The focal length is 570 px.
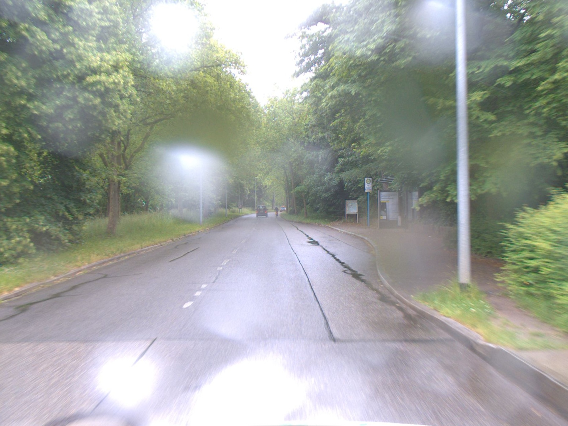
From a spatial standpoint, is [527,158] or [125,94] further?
[125,94]

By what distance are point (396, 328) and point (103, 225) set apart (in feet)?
75.4

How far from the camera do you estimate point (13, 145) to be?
53.6ft

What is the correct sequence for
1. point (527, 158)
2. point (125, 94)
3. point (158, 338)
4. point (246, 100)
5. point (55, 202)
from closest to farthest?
point (158, 338) → point (527, 158) → point (55, 202) → point (125, 94) → point (246, 100)

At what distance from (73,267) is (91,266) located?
723 millimetres

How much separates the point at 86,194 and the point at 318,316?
12.9 metres

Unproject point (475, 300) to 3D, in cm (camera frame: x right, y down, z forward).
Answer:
(282, 122, 838)

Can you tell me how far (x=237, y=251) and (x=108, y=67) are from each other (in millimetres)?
7365

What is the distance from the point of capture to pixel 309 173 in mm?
59059

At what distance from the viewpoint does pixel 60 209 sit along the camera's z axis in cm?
1779

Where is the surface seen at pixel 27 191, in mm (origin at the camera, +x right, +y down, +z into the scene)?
(-7828, -632, 17665)

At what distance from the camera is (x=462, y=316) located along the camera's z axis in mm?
7365

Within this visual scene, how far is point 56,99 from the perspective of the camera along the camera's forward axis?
1644 cm

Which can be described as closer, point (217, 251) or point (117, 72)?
point (117, 72)

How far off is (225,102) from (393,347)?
26.6m

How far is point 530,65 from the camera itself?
11.6 meters

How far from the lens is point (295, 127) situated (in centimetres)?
6163

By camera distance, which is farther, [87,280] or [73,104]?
[73,104]

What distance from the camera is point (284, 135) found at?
63765 millimetres

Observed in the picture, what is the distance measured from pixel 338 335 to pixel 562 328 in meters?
2.64

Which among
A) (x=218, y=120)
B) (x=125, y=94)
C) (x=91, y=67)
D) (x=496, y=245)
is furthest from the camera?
(x=218, y=120)

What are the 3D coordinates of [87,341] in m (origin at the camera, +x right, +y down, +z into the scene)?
(-2.39, 1.48, 7.00)

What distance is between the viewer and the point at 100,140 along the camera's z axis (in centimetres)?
1743
